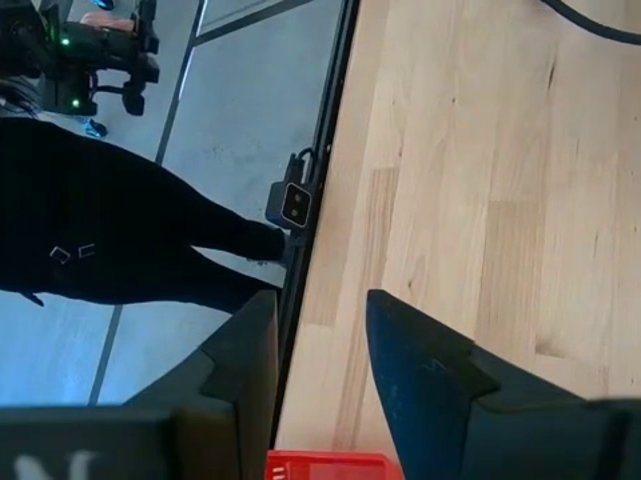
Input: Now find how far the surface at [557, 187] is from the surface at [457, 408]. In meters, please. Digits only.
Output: 0.375
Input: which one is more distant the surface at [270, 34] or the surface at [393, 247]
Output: surface at [270, 34]
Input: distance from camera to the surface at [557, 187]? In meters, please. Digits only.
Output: 0.385
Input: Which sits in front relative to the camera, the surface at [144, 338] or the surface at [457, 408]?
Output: surface at [457, 408]
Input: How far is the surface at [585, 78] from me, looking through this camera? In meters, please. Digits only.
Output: 0.399
